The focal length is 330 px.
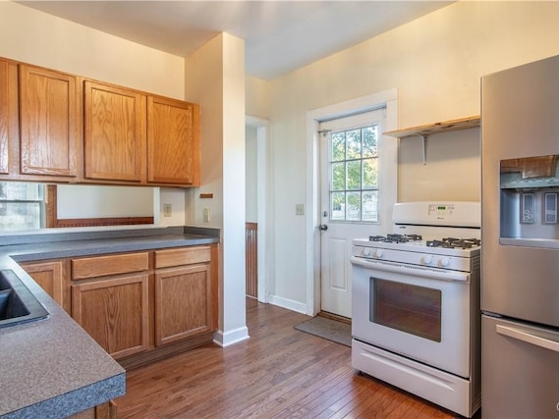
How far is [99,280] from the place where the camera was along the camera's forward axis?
2161 mm

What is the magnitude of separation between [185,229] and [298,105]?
1739mm

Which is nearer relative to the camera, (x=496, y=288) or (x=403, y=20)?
(x=496, y=288)

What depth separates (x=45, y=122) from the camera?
2.22m

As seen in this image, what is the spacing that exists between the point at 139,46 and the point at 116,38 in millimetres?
191

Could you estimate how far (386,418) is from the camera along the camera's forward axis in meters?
1.77

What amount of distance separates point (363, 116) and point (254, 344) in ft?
7.27

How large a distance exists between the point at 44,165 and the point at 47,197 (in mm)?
389

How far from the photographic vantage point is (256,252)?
4037 mm

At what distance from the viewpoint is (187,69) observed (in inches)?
123

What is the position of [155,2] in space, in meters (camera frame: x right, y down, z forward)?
(-0.86, -1.44, 2.30)

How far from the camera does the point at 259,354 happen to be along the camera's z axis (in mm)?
2527

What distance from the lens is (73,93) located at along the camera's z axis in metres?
2.33

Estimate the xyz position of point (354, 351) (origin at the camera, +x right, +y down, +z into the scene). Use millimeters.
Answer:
(506, 963, 2232)

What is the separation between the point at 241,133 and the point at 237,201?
59cm

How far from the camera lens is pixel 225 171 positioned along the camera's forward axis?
2.73 metres

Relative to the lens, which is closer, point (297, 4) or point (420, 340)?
point (420, 340)

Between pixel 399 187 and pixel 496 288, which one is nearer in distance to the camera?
pixel 496 288

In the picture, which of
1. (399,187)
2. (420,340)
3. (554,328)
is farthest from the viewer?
(399,187)

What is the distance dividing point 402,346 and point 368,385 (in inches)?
14.5

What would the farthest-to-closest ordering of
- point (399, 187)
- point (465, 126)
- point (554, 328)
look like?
point (399, 187), point (465, 126), point (554, 328)

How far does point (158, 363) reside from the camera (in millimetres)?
2405

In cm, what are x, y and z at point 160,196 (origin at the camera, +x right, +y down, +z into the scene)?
(-108, -12, 301)
